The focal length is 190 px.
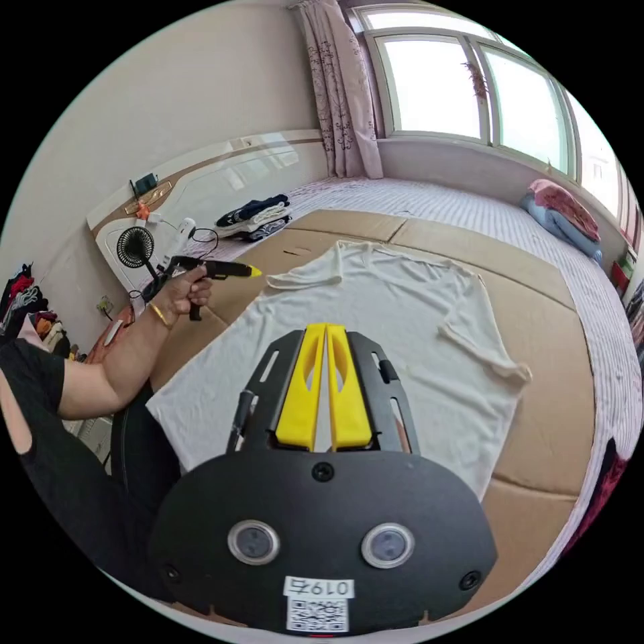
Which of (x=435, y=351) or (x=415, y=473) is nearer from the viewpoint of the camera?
(x=415, y=473)

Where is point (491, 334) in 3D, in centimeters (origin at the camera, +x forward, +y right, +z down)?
(32.7, 38.7, 0.9)

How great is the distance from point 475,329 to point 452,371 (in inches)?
5.42

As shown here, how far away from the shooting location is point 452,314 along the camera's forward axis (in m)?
0.388

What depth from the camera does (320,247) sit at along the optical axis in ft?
2.432

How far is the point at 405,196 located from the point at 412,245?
3.184ft

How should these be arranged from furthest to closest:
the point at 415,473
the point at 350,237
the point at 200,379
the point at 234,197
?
the point at 234,197, the point at 350,237, the point at 200,379, the point at 415,473

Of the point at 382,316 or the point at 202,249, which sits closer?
the point at 382,316

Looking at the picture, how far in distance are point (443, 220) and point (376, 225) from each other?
0.449 meters

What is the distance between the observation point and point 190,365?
17.18 inches

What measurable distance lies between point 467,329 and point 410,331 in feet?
0.458

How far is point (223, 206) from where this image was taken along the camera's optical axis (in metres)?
1.271

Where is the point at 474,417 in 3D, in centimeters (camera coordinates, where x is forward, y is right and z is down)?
(24.1, 26.5, 15.2)

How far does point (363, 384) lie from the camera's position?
0.079m

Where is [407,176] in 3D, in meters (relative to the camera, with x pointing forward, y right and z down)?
(1.658, 1.015, -1.835)

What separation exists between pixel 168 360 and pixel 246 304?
32.5cm

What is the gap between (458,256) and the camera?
1.801 feet

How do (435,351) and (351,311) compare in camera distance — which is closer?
(435,351)

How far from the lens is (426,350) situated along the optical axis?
0.352m

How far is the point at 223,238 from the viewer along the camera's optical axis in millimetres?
1137

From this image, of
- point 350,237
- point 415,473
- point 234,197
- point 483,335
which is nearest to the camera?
point 415,473

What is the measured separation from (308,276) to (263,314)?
18.9 centimetres

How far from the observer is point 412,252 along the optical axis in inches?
23.88
